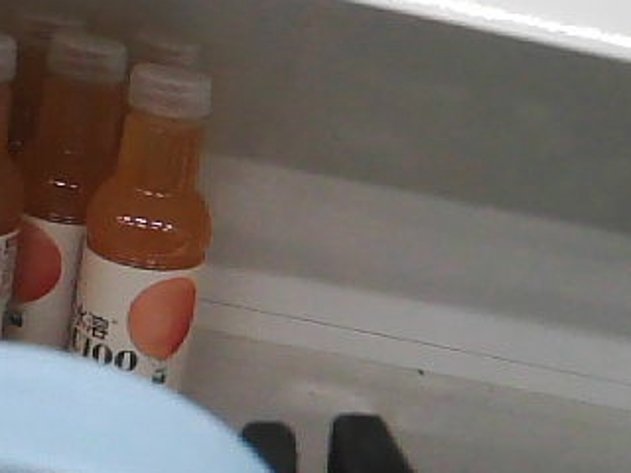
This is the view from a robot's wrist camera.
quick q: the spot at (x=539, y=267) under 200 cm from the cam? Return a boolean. true
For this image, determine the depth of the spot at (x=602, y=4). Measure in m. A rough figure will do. Close to 0.25 m.
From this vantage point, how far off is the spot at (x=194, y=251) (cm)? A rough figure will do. It's about 49 cm away.
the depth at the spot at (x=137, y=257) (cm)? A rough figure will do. Somewhere near 47 cm.
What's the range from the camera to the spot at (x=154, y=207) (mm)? Somewhere near 469 mm.
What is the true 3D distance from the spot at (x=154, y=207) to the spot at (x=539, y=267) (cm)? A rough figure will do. It's about 31 cm.
